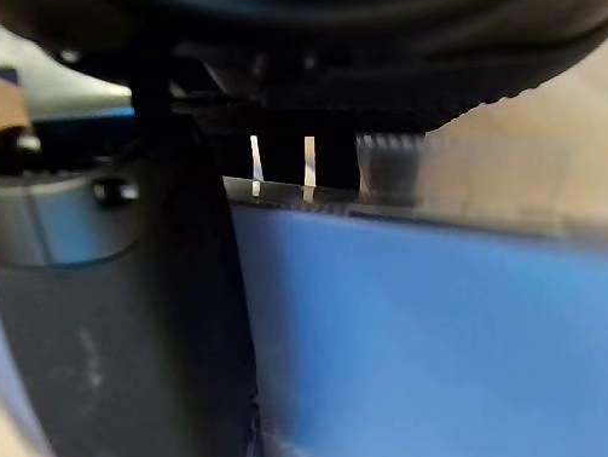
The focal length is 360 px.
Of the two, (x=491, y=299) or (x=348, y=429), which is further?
(x=348, y=429)

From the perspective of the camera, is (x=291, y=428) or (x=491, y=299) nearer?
(x=491, y=299)

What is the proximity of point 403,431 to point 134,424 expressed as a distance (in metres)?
0.06

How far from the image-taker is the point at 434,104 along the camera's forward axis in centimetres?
6.3

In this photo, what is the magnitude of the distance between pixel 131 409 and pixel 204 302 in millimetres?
22

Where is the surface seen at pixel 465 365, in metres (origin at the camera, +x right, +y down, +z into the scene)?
(0.033, 0.028, 0.071)

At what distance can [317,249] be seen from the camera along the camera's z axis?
0.215 feet

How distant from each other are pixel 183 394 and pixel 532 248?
6.1cm

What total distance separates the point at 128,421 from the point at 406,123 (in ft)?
0.28

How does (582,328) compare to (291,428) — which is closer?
(582,328)

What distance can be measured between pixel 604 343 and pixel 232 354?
0.214 ft

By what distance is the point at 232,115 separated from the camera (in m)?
0.08

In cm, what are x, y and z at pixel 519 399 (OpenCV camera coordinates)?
(4.4, 3.5, 7.0)

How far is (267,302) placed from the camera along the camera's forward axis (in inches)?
2.92

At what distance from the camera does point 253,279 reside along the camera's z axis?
2.87 inches

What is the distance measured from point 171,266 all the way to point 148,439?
0.109 feet

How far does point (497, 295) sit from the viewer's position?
0.06 meters

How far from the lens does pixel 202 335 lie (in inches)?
2.44

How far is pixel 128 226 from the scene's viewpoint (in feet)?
0.17

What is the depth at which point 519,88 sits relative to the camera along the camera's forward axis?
0.06 meters

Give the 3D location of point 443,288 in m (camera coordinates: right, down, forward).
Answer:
(0.025, 0.011, 0.064)
